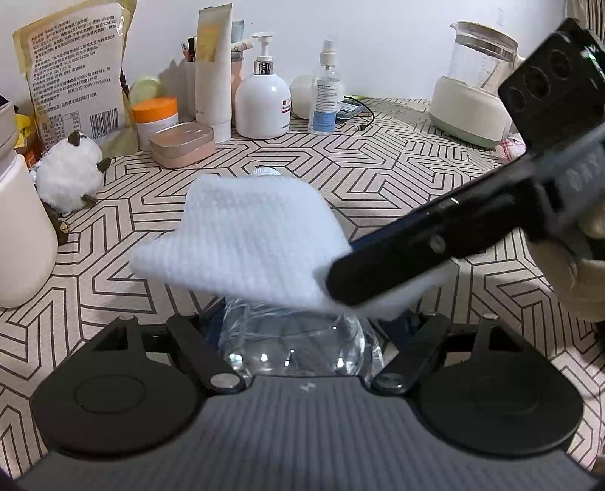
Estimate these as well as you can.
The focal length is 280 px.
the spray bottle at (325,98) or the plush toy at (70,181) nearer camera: The plush toy.
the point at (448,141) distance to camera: 449 millimeters.
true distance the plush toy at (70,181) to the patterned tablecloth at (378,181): 323 millimeters.
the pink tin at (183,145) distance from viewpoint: 283 millimeters.
